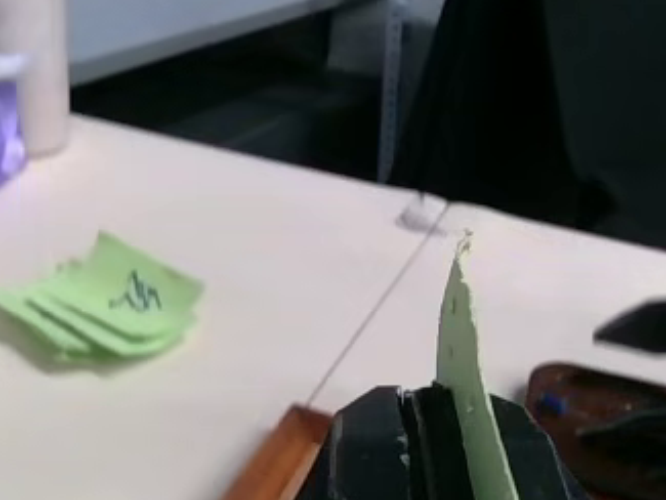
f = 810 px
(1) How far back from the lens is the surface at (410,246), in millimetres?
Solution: approximately 543 millimetres
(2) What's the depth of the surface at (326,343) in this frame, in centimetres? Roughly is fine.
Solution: approximately 43 centimetres
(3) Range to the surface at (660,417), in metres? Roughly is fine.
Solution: approximately 0.32 metres
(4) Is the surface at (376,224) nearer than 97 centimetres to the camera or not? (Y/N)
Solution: Y
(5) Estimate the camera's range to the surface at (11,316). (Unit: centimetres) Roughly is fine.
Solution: approximately 42 centimetres
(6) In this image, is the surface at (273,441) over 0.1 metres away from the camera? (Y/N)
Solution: Y
